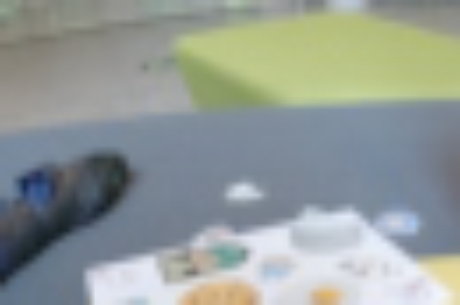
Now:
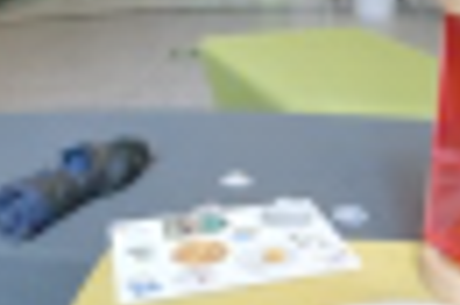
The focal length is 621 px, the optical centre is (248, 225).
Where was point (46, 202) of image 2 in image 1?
[2, 246]
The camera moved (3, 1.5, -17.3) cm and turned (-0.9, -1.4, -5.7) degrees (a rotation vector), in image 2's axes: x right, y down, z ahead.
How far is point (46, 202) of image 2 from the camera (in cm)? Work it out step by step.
In image 1: (2, 246)
Lens distortion: too large to triangulate
Estimated depth ≈ 69.0 cm
